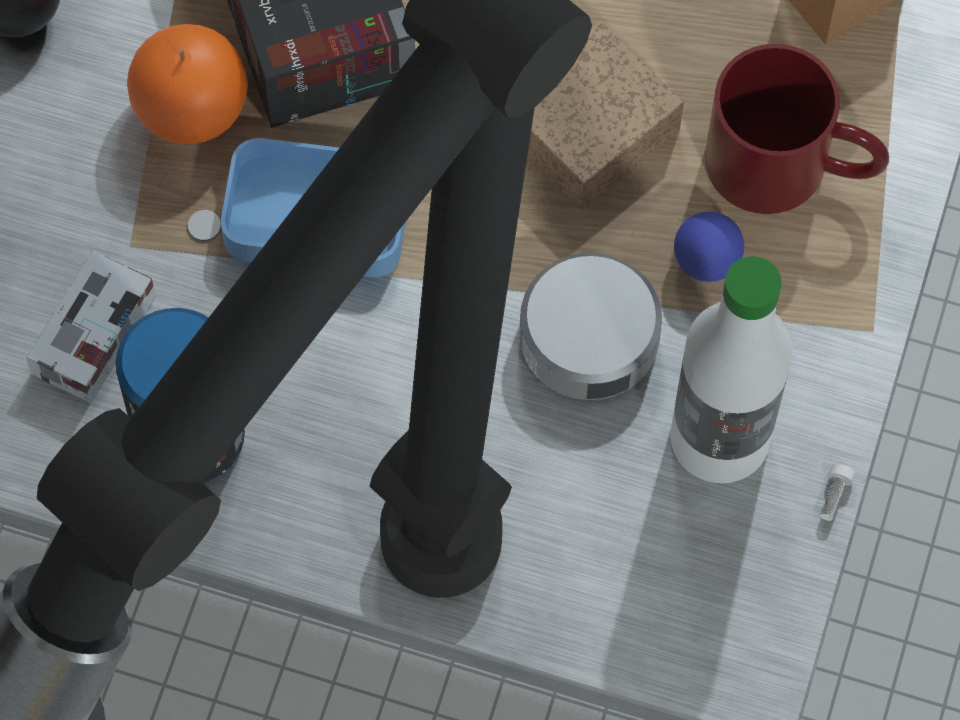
Q1. which one is more distant the spot at x=839, y=677 or the mug at x=780, y=130
A1. the spot at x=839, y=677

Q2. depth from camera for the coin at x=204, y=225
Round it.
A2. 6 feet

Q3. Work out how far the spot at x=308, y=367 is from the mug at x=780, y=130. Round it.
A3. 1 foot

Q4. From this vantage point, how far off is the spot at x=308, y=367? Round it.
A4. 6 feet

Q5. the depth at the can at x=590, y=326? Round it.
A5. 6 feet

